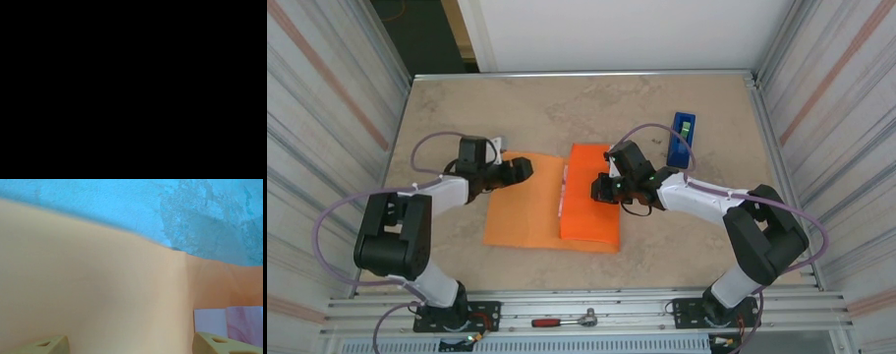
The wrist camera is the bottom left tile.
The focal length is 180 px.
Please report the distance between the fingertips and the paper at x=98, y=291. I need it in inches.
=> 2.2 in
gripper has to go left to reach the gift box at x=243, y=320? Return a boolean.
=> false
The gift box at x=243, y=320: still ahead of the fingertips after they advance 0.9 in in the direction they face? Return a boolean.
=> true
